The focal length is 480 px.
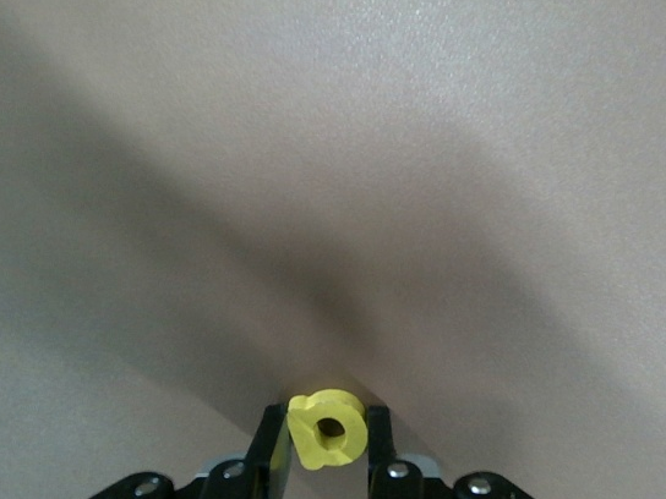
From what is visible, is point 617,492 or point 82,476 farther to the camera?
point 82,476

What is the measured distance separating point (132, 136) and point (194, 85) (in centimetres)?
2.4

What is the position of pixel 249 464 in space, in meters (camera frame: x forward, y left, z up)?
(0.123, 0.022, -0.056)

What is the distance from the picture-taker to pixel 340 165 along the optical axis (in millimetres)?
137

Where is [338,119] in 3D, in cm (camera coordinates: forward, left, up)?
(13.3, -0.2, 3.6)

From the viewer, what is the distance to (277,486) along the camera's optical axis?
0.14 m

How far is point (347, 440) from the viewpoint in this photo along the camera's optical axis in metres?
0.15

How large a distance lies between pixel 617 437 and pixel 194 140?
0.534 feet

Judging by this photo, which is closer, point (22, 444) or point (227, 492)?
point (227, 492)

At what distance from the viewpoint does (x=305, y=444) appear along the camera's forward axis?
15.3cm

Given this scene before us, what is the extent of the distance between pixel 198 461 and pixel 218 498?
0.07 meters

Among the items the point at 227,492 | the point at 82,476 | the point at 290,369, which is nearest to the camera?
the point at 227,492

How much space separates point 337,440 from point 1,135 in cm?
14.0

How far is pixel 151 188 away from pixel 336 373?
0.266ft

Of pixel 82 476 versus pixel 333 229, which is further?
pixel 82 476

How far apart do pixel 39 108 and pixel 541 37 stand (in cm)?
14.2

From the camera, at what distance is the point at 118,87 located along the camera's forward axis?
13.8 cm

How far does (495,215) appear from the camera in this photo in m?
0.14

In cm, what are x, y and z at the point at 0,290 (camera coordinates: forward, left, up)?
(15.9, 10.9, -1.3)

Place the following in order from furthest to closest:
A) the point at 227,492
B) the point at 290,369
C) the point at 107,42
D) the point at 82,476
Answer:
the point at 82,476 > the point at 290,369 > the point at 107,42 > the point at 227,492

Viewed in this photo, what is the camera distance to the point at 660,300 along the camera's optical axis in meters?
0.14

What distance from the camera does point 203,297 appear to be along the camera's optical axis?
0.15 metres

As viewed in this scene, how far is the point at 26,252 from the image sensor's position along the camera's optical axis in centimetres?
15.5
